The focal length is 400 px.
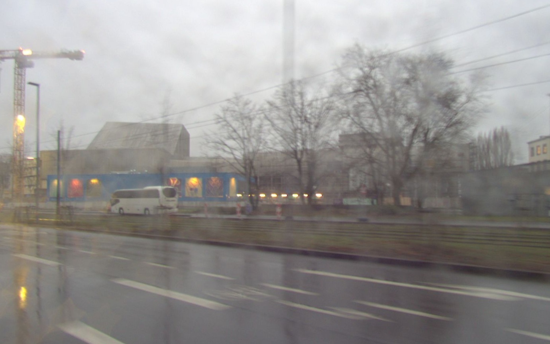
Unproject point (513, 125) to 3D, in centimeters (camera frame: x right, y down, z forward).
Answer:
(1092, -207, 1771)

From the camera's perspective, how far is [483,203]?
124 feet

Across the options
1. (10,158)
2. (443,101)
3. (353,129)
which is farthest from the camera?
(353,129)

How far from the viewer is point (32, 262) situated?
1022 centimetres

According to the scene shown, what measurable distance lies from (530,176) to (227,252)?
3443 cm

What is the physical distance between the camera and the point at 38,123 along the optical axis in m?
26.5

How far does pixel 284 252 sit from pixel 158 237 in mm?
6220

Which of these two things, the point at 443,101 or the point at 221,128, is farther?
the point at 221,128

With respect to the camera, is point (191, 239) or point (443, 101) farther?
point (191, 239)

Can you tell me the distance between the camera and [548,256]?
869cm

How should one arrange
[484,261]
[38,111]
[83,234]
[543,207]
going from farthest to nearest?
[543,207], [38,111], [83,234], [484,261]

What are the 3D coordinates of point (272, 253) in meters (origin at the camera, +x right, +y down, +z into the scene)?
(-0.08, 2.14, 10.67)

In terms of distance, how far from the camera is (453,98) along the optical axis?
29.9 ft

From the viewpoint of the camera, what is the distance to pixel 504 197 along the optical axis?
36.6m

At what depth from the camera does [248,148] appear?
168 ft

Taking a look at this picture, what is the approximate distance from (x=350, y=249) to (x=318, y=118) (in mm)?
39586

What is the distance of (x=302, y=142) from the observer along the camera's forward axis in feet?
140

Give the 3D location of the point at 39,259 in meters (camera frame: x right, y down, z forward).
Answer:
(-6.11, 2.21, 10.65)

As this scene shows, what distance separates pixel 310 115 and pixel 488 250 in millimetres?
37741

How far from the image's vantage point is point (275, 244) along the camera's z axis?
38.3ft

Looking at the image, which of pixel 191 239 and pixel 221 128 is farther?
pixel 221 128

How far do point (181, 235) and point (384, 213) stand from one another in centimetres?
3054

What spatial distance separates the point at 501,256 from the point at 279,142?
136ft
